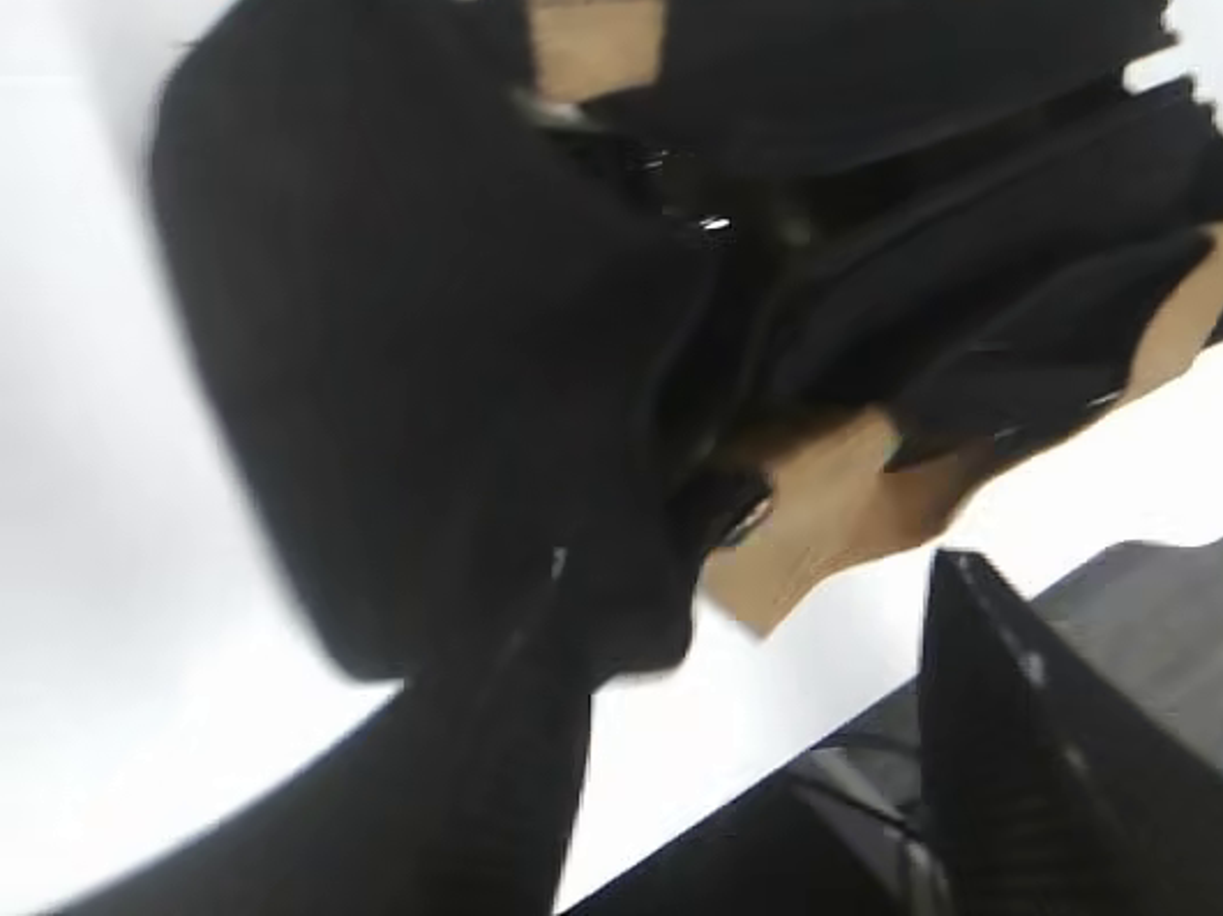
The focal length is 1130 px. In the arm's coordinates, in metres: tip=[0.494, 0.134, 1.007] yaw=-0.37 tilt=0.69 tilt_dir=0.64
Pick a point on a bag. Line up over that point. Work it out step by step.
Bag: at (439, 319)
Going straight down, the gripper lands at: (409, 579)
Gap right in the image ≈ -0.019 m (measured parallel to the ground, though from here the point appears right of the landing spot)
Gap up in the image ≈ 0.051 m
Image right, in the arm's axes = (cos(yaw), sin(yaw)) = (cos(-0.37), sin(-0.37)) = (0.932, -0.362)
Image up, in the arm's axes = (-sin(yaw), cos(yaw)) = (0.362, 0.932)
Move = gap right * image right + gap up * image up = -0.019 * (0.932, -0.362) + 0.051 * (0.362, 0.932) = (0.001, 0.054) m
Target = tip + move = (0.494, 0.134) + (0.001, 0.054) = (0.495, 0.188) m
Distance to move = sqrt(0.001^2 + 0.054^2) = 0.054 m
Lined up before moving (within 0.02 m)? 0.054 >= 0.02, so no
